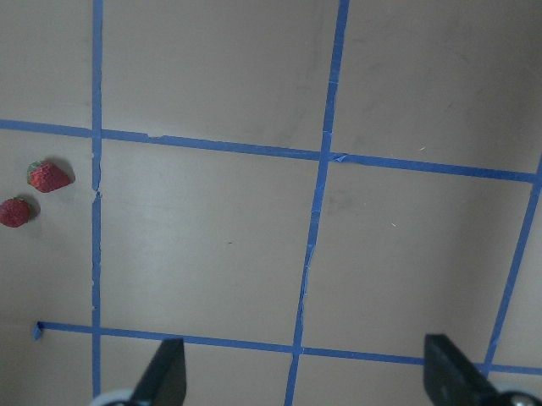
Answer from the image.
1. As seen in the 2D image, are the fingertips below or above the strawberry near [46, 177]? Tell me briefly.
The fingertips appear below the strawberry near [46, 177] in the 2D image.
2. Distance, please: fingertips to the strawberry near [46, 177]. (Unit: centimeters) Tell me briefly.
From the fingertips, the distance to the strawberry near [46, 177] comes to 35.1 cm.
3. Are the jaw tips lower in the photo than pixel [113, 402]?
No.
